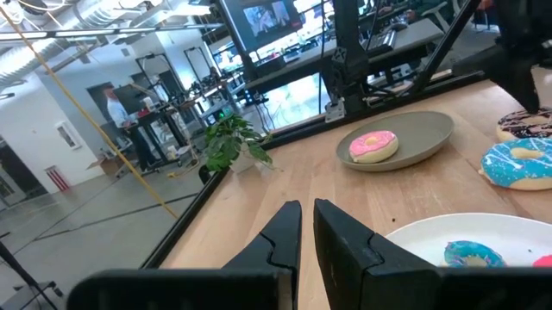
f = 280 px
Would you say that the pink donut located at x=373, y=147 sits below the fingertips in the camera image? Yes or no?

No.

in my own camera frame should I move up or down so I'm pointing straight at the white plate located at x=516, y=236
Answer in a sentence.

The gripper should go down.

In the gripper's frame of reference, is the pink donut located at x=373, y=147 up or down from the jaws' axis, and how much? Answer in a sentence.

The gripper should go 3.3 in down.

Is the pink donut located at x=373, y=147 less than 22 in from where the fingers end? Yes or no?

yes

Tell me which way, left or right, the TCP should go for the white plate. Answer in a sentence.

I'm going with right.

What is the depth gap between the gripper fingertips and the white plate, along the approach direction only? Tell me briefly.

Roughly 4.4 in.

